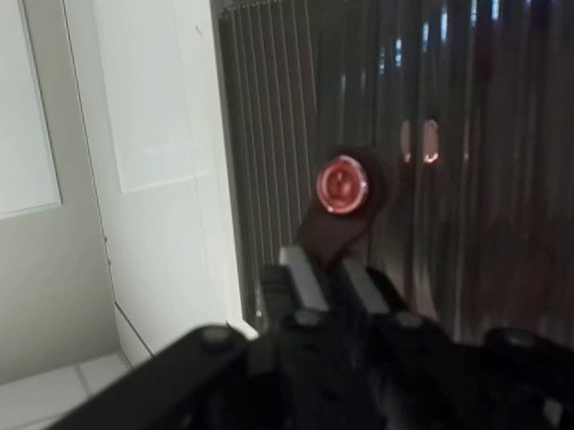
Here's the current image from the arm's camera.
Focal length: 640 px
(1) Of the point at (95, 279) and the point at (190, 14), which has the smaller depth?
Solution: the point at (190, 14)
(2) If you measured from the camera, would the point at (85, 227) or the point at (226, 187) be closer?
Solution: the point at (226, 187)
(3) I'd like to know the distance between the point at (226, 187) and the point at (190, 14).
Solution: 107 mm
(4) distance from the point at (24, 293) to the point at (209, 408)?
Solution: 2093 mm
(5) Out of the point at (416, 178) and the point at (24, 293), which one is the farther away?
Solution: the point at (24, 293)
(6) Let me know the depth of the point at (209, 408).
Solution: 108 mm
